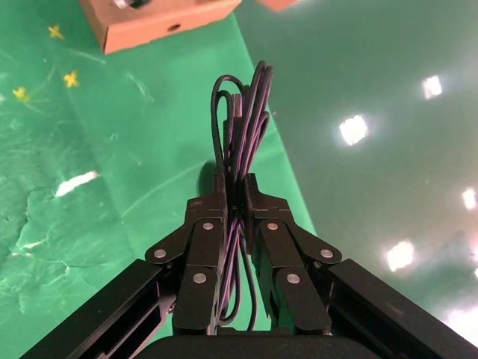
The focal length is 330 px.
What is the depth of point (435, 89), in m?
0.68
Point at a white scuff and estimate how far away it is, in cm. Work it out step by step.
Position in the image: (69, 185)
Endpoints: (55, 193), (96, 171)
Apparent size = √((96 − 55)² + (193 − 171)²) = 47 px
Physical size ≈ 4.7 cm
Depth = focal length × physical size ÷ apparent size = 330 × 4.7 ÷ 47 = 33.0 cm
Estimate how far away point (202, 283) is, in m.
0.09
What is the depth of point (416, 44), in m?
0.65
